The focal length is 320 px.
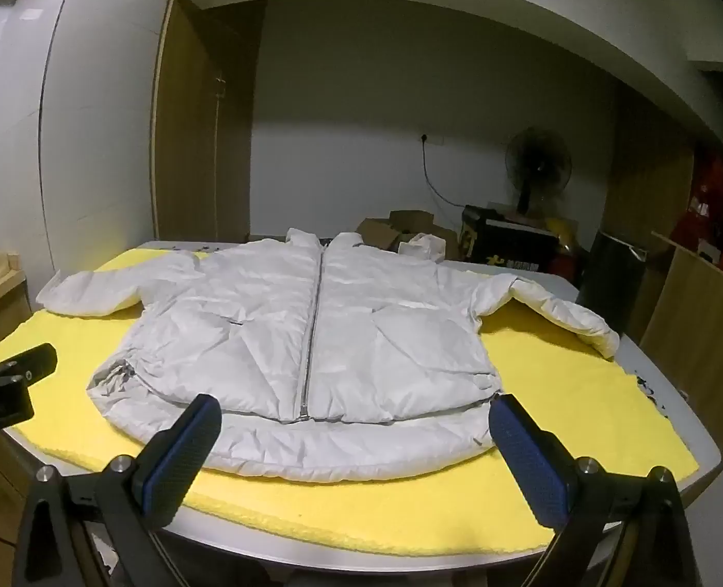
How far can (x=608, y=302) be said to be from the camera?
53.8cm

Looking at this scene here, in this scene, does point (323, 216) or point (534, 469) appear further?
point (323, 216)

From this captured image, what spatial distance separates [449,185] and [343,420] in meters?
1.961

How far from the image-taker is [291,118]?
1.805 m

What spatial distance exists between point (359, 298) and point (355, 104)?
1703 mm

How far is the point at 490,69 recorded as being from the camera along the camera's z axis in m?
1.610

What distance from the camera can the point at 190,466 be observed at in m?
0.077

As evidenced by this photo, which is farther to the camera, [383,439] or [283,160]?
[283,160]

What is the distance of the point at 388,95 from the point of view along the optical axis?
173.7 centimetres

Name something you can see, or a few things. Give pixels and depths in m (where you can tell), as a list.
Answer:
- wooden cabinet (709, 321)
- dark case (611, 275): 0.525 m
- mat (564, 388): 0.402 m
- fan (539, 166): 1.564 m
- jacket (358, 337): 0.432 m

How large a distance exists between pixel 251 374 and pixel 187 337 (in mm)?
133

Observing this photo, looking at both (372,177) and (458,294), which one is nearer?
(458,294)

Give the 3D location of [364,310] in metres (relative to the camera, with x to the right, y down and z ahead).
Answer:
(0.005, 0.028, 0.510)

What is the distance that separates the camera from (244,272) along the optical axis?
2.105 feet

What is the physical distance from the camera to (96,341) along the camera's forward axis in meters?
0.394

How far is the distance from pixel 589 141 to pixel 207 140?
255.3 cm

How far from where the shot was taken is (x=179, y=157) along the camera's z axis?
1.048 m

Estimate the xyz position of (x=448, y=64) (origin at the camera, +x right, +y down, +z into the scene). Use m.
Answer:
(0.575, -1.508, 1.621)
